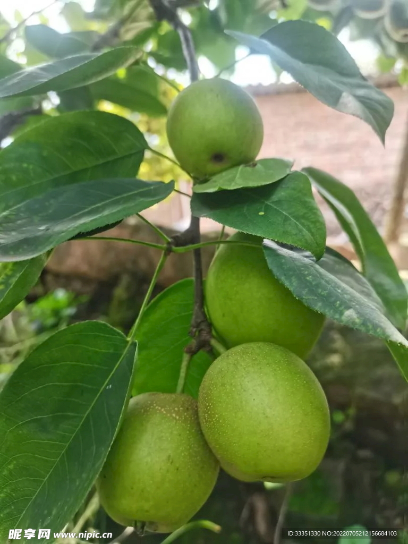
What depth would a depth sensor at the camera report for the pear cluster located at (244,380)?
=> Approx. 26.8 cm
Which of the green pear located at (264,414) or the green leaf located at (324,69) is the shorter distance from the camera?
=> The green pear
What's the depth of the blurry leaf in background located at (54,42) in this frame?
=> Approx. 46.1 cm
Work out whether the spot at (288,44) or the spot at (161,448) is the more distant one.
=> The spot at (288,44)
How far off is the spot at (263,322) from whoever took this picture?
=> Approx. 28.7 cm
